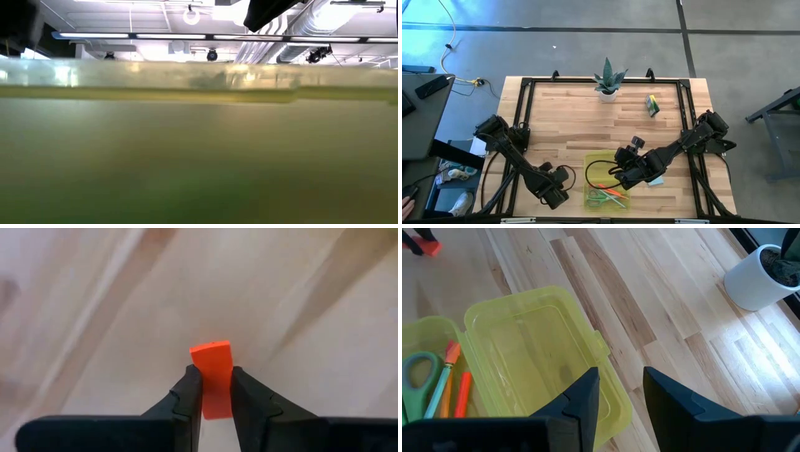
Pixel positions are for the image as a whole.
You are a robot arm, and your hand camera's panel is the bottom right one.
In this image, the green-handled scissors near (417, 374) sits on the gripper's left.
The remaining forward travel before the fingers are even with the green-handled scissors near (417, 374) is 11.1 cm.
